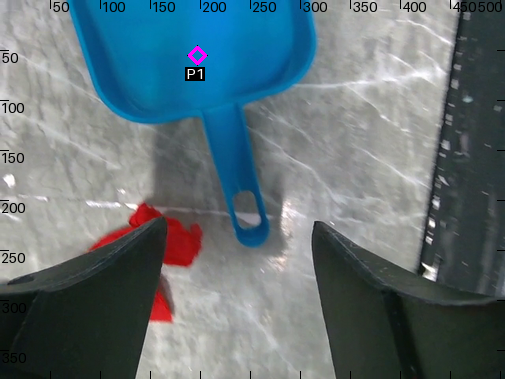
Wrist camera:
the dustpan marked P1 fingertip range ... 10 cm
